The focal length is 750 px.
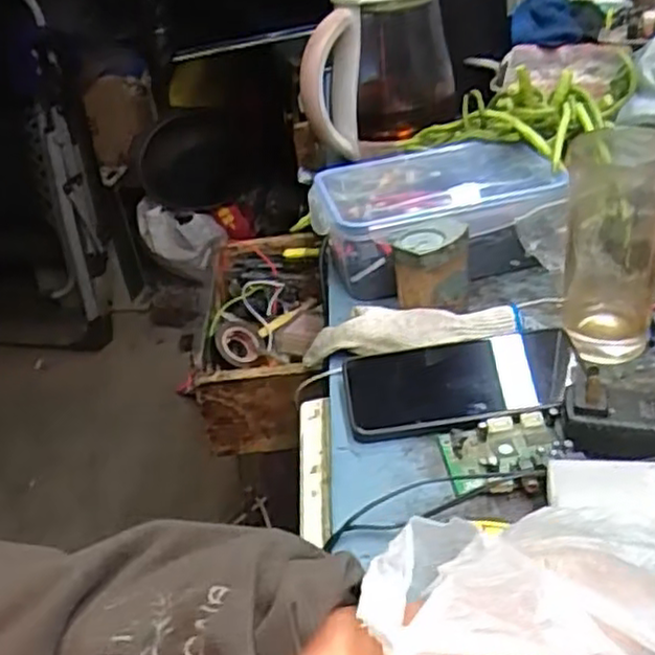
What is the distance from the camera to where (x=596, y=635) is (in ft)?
0.783

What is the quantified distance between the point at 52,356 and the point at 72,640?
2210 mm

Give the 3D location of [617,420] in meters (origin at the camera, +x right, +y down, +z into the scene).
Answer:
(0.171, 0.055, 0.443)

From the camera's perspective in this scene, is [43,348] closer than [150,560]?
No

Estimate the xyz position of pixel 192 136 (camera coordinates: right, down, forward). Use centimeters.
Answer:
(-44.7, -62.9, 245.6)

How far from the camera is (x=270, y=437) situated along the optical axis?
0.758 meters

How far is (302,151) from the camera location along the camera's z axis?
4.656ft

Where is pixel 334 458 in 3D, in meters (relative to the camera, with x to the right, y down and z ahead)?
(0.004, 0.086, 0.494)

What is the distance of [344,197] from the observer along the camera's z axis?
0.721m

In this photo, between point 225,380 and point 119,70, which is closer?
point 225,380

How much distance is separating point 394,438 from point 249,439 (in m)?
0.297

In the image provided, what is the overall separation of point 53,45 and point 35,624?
1831 mm

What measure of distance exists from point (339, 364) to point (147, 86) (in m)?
1.876

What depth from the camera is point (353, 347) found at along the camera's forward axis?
56.3cm

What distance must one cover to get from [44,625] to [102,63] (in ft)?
7.895

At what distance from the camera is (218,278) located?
0.933 metres

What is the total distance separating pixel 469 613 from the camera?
220mm

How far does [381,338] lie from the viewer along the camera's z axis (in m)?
0.561

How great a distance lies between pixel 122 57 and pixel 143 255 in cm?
63.7

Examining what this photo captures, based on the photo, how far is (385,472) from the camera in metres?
0.480

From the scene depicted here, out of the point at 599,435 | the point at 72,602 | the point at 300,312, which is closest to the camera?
the point at 72,602

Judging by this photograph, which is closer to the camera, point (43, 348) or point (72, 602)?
point (72, 602)

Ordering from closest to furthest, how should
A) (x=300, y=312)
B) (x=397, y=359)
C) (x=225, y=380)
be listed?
(x=397, y=359), (x=225, y=380), (x=300, y=312)
